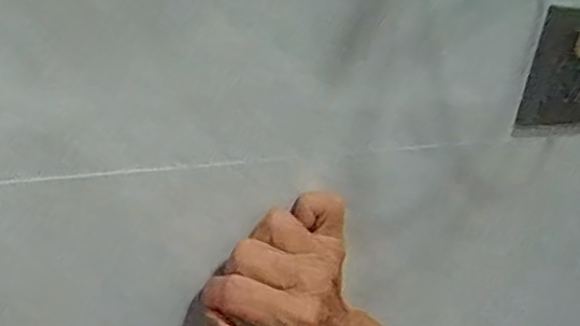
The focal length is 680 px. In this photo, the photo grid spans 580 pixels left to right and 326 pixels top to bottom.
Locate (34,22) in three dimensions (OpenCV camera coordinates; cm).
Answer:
(-11.0, -6.1, 29.1)

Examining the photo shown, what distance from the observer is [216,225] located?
38.7 cm

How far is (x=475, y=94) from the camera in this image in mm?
472

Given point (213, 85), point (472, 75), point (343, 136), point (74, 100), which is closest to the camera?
point (74, 100)

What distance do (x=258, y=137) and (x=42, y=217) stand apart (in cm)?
12.1

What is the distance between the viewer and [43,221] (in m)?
0.331

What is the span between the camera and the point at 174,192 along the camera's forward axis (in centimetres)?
36.5

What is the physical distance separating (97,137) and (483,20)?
0.264 m

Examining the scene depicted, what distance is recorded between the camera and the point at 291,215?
39.9cm

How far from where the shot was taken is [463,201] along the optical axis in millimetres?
507

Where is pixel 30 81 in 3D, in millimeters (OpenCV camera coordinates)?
(-115, -36, 300)

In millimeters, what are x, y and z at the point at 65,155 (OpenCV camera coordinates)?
(-107, -4, 323)

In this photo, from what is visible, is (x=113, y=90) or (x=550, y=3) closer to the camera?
(x=113, y=90)

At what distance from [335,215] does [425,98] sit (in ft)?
0.337

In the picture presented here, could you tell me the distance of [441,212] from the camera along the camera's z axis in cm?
49.2

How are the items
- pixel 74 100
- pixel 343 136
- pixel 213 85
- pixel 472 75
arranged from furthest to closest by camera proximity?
pixel 472 75
pixel 343 136
pixel 213 85
pixel 74 100

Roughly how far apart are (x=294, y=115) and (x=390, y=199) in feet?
0.361

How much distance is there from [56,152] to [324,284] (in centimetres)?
16.6

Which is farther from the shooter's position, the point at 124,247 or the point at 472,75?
the point at 472,75

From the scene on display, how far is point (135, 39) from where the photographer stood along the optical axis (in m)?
0.317

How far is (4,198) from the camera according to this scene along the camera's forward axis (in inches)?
12.47

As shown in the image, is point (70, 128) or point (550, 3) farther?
point (550, 3)

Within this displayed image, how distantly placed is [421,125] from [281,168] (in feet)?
0.353
